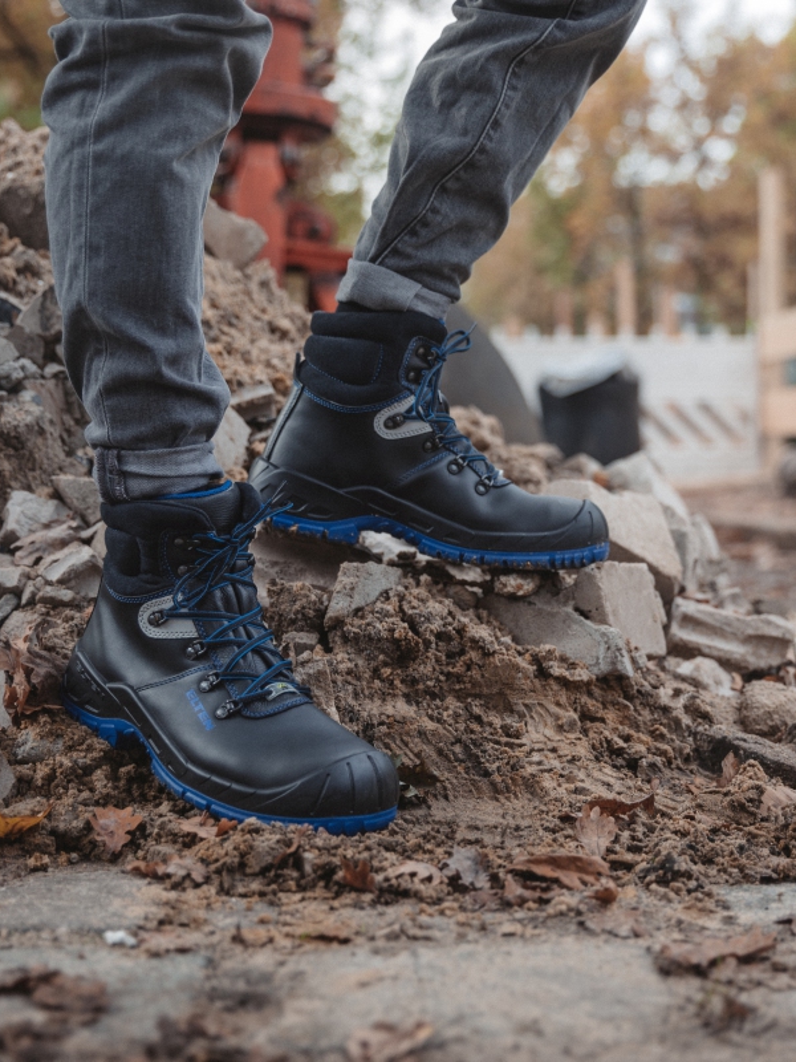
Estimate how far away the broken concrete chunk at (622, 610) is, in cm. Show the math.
Opposite edges: (573, 586), (666, 646)
Physical size ≈ 21.9 cm
Size in the image = √((666 − 573)² + (646 − 586)²) = 111 px
Focal length ≈ 1200 px
Distance from the camera = focal length × physical size / size in the image = 1200 × 21.9 / 111 = 236.8 cm
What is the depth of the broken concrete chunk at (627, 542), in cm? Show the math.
Opposite edges: (552, 480), (671, 602)
Physical size ≈ 37.5 cm
Size in the image = √((671 − 552)² + (602 − 480)²) = 170 px
Distance from the camera = focal length × physical size / size in the image = 1200 × 37.5 / 170 = 264.7 cm
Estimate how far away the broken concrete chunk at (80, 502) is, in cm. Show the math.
Opposite edges: (63, 474), (95, 524)
Physical size ≈ 11.6 cm
Size in the image = √((95 − 63)² + (524 − 474)²) = 59 px
Distance from the camera = focal length × physical size / size in the image = 1200 × 11.6 / 59 = 235.9 cm
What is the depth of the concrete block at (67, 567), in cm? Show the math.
Opposite edges: (40, 570), (96, 594)
Physical size ≈ 11.0 cm
Size in the image = √((96 − 40)² + (594 − 570)²) = 61 px
Distance from the camera = focal length × physical size / size in the image = 1200 × 11.0 / 61 = 216.4 cm
